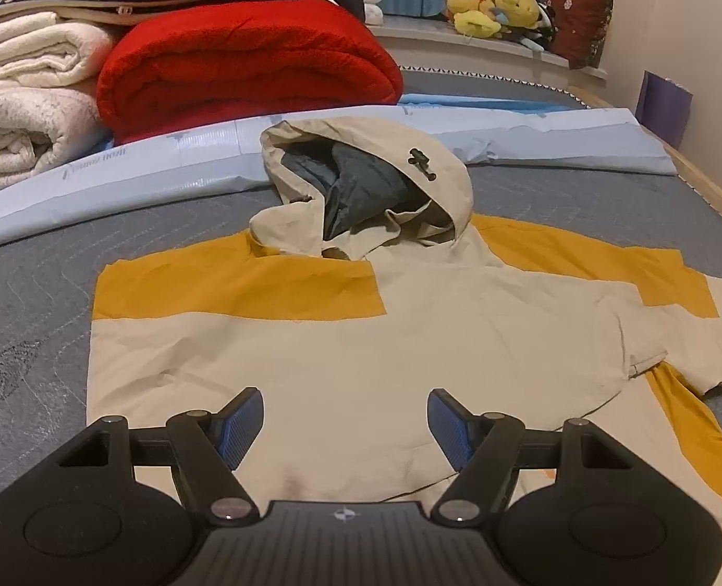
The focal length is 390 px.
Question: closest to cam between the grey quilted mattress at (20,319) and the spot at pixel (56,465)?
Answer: Pretty sure it's the spot at pixel (56,465).

